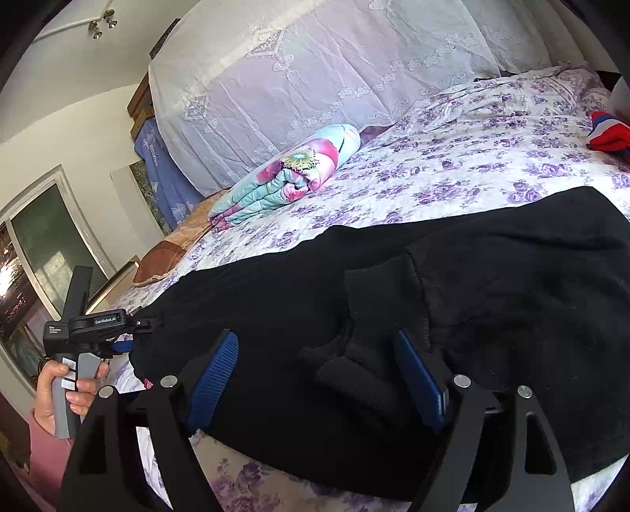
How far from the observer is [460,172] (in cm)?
28.2

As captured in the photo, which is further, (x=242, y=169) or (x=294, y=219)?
(x=242, y=169)

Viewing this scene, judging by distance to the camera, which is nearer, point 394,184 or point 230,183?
point 394,184

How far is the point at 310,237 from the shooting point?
0.331 metres

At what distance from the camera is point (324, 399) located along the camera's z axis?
0.116 meters

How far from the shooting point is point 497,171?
229 mm

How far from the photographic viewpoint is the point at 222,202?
27.91 inches

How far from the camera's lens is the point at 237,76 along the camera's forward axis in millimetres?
721

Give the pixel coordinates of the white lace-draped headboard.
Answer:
[315,71]

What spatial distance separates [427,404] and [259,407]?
101 millimetres

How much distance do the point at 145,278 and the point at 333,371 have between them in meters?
0.870

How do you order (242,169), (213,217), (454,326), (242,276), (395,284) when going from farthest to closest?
(242,169) > (213,217) > (242,276) > (395,284) > (454,326)

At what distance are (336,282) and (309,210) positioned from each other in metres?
0.260

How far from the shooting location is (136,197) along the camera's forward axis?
137.9 centimetres

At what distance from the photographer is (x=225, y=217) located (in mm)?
718

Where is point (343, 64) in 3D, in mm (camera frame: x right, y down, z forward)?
(91, -704, 614)

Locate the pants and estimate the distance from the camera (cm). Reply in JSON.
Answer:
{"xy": [394, 299], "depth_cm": 13.2}

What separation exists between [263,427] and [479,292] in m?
0.143

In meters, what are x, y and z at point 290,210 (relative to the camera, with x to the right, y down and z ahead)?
(-0.052, -0.114, 0.470)
